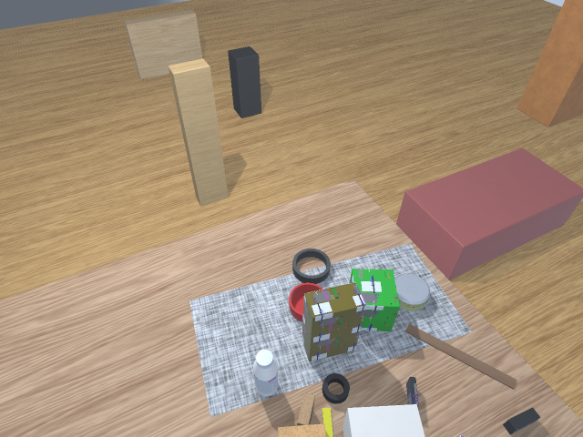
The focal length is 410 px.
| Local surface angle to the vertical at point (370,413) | 90° |
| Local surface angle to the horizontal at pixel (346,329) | 90° |
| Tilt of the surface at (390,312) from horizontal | 90° |
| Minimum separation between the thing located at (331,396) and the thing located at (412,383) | 11.3 centimetres |
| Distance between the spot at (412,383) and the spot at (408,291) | 21.1 centimetres |
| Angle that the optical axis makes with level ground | 46° |
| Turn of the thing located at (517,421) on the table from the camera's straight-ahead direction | 67° |
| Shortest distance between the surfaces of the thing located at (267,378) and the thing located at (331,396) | 8.7 centimetres |
